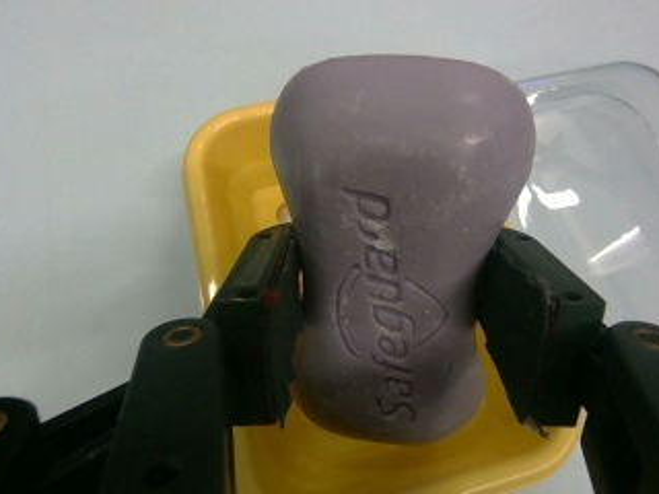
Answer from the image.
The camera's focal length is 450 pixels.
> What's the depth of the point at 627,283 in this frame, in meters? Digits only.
0.160
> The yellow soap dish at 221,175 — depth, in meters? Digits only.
0.152
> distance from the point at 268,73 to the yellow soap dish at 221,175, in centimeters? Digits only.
7.3
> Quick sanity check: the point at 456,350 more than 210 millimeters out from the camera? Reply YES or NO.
NO
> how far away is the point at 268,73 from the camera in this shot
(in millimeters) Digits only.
200
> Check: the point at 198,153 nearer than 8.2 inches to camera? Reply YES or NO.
YES
